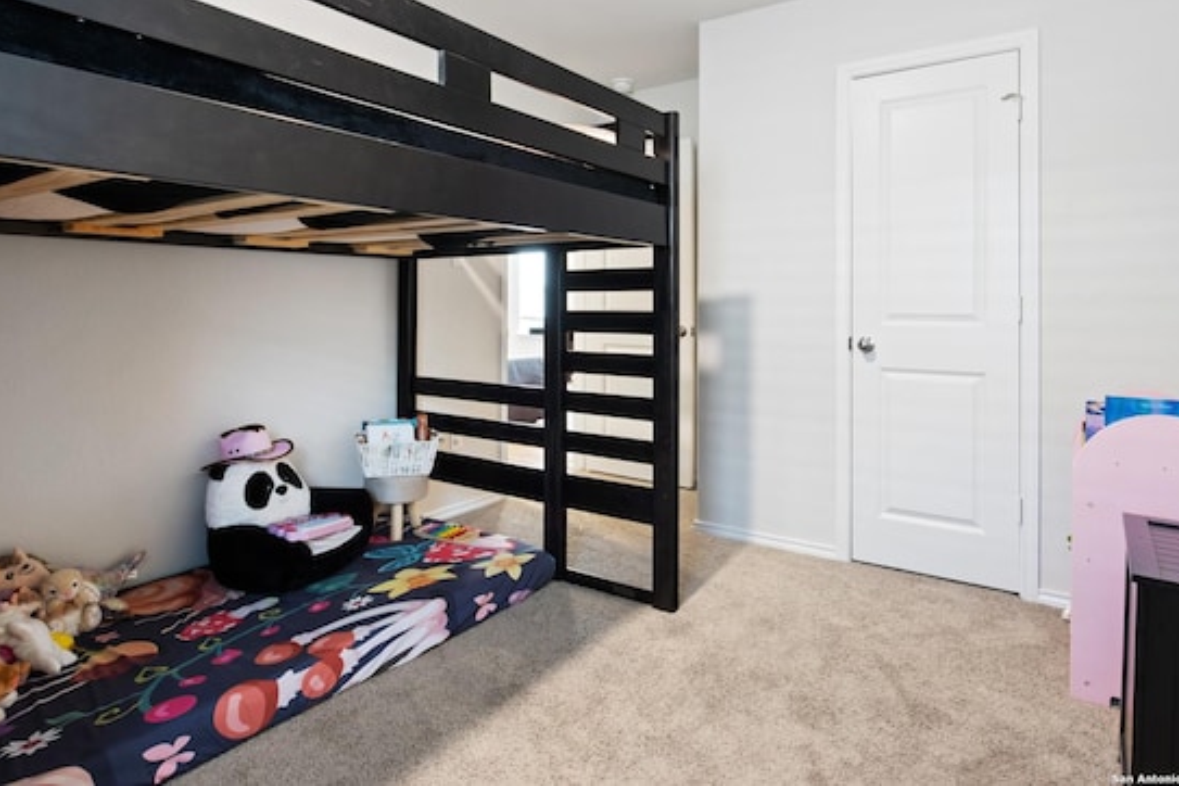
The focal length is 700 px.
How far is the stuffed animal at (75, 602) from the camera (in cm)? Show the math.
Edges: (72, 568), (73, 636)
Real size ≈ 18.4 cm
Size in pixels = √((73 - 72)² + (636 - 568)²) = 68 px
Depth = focal length × real size / size in pixels = 700 × 18.4 / 68 = 189.4 cm
